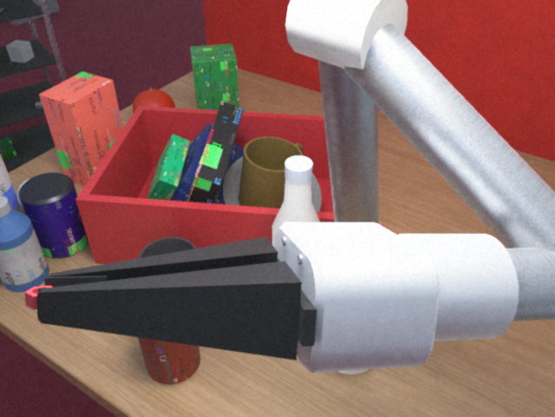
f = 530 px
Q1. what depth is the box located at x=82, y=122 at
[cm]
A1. 85.3

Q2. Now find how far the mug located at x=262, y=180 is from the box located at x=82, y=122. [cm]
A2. 33.0

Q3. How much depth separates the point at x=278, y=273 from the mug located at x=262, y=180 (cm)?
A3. 47.9

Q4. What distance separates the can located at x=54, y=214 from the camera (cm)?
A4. 74.0

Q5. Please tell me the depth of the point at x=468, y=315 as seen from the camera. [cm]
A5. 27.6

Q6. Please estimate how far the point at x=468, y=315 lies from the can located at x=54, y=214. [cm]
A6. 62.1

